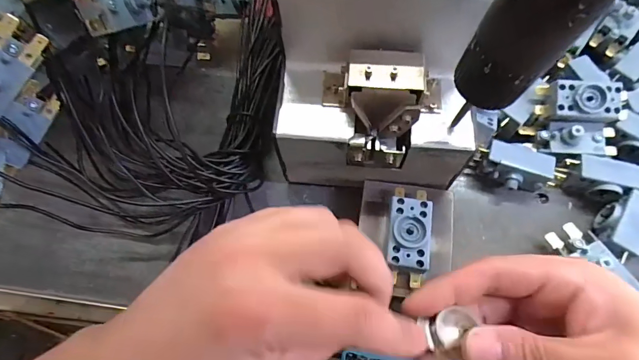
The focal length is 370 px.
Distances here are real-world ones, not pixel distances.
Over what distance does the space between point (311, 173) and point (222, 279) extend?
0.149 m

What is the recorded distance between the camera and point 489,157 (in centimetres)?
28.2

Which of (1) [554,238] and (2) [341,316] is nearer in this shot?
(2) [341,316]

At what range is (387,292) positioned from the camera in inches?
6.25

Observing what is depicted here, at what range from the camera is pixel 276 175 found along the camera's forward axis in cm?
31.0

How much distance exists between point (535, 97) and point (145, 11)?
294 millimetres

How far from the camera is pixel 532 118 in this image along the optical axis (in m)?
0.297

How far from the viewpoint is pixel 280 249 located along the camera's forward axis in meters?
0.149

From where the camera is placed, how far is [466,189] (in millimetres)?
301

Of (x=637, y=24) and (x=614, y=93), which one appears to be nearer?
(x=614, y=93)

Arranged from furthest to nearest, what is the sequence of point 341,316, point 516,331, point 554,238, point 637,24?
point 637,24
point 554,238
point 516,331
point 341,316

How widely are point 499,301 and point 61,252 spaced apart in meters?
0.313

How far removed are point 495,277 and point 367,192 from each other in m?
0.119

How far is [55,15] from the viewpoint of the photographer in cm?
23.4

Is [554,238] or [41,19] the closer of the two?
[41,19]

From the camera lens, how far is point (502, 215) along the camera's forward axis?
29.2cm

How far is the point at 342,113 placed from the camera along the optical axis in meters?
0.240

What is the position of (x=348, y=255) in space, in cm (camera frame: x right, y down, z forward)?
(1.2, 3.0, 14.9)

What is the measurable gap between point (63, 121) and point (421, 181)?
27.2 cm

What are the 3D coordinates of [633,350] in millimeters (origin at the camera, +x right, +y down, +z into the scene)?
(120, 65, 142)

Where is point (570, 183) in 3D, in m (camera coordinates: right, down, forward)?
(0.194, 0.003, 0.287)

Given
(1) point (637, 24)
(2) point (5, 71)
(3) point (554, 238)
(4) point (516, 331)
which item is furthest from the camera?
(1) point (637, 24)
